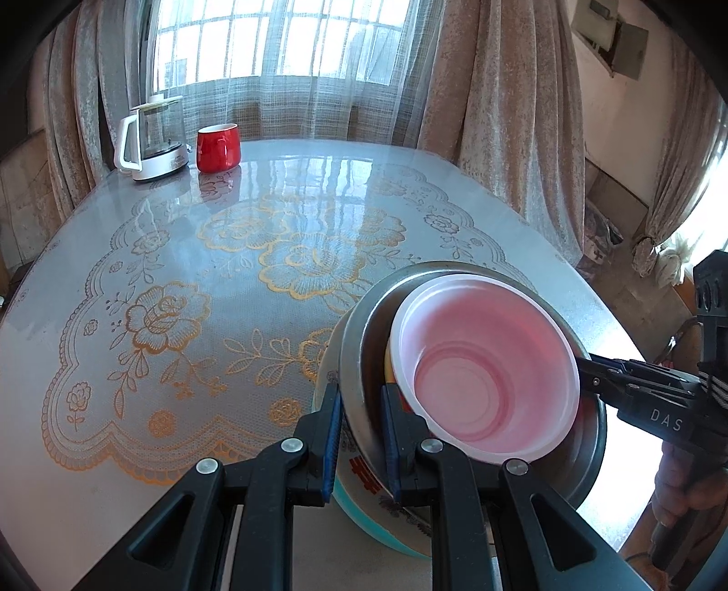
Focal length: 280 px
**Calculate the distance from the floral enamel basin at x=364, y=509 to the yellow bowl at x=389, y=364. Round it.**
7 cm.

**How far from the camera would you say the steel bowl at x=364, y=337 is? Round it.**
14 cm.

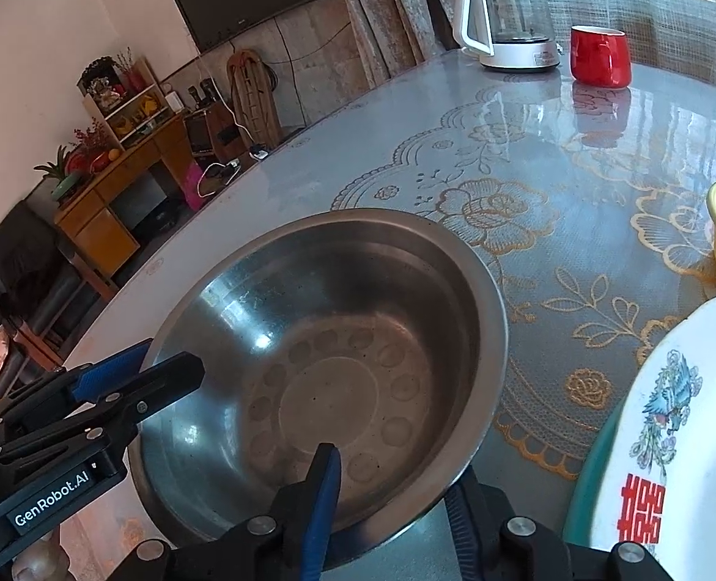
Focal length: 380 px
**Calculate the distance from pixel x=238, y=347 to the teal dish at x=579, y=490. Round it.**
18 cm.

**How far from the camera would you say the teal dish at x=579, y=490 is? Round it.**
10 cm.

